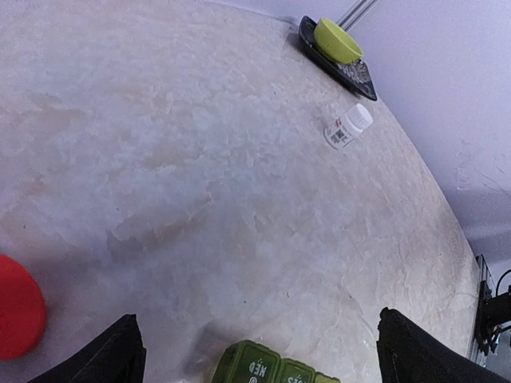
Query: If the photo were read like a map with north at the top, which of the red round cap at (21,301) or the small white plastic bottle at (348,127) would be further south?
Result: The red round cap
Query: For the small white plastic bottle at (348,127) to have a smaller x coordinate than the red round cap at (21,301), which way must the x-axis increase across the image: right or left?
Result: Left
Query: In a horizontally flipped copy of this photo, which side would the small white plastic bottle at (348,127) be on compared with the red round cap at (21,301), left or right?
Result: Left
Query: Suppose the image is a map with north at the bottom. Is the red round cap at (21,301) north of the small white plastic bottle at (348,127)?
Result: Yes
